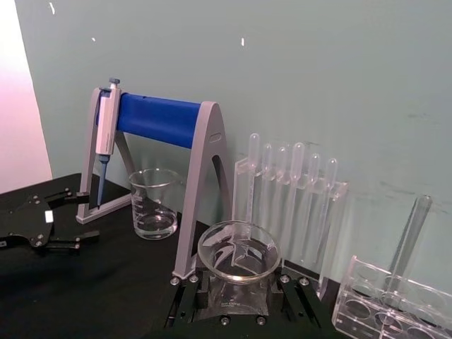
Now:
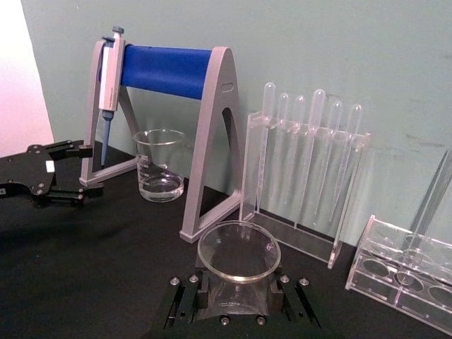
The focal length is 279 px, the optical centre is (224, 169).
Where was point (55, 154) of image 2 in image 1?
[53, 203]
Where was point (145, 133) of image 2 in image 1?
[140, 172]
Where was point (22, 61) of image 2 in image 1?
[23, 98]
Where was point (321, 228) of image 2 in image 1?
[308, 266]
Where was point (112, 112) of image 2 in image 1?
[108, 156]
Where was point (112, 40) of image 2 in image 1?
[109, 91]
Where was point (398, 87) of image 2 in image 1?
[371, 140]
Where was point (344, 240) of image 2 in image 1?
[329, 277]
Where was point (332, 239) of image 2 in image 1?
[317, 277]
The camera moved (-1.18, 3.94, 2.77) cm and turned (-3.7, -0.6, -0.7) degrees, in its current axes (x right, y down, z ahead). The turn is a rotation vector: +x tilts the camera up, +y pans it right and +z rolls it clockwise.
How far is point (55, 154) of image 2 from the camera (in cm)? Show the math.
Same point in image 1: (53, 203)
Lens distortion: small
Corrected for the turn = (53, 203) rotated by (3.7, 0.6, 0.7) degrees = (58, 183)
Parallax in y = 183 - 154 = 29 px
Pixels from centre = 183 - 169 = 14 px
Depth = (focal length * move down - pixels from centre * move ahead) / parallax = (279 * 3.94 - 14 * 2.77) / 29 = (1099.26 - 38.78) / 29 = 1060.48 / 29 = 36.6 cm
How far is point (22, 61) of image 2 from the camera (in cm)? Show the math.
Same point in image 1: (23, 98)
Lens distortion: small
Corrected for the turn = (23, 98) rotated by (3.7, 0.6, 0.7) degrees = (25, 77)
Parallax in y = 77 - 61 = 16 px
Pixels from centre = 77 - 169 = -92 px
Depth = (focal length * move down - pixels from centre * move ahead) / parallax = (279 * 3.94 - (-92) * 2.77) / 16 = (1099.26 - (-254.84)) / 16 = 1354.1 / 16 = 84.6 cm
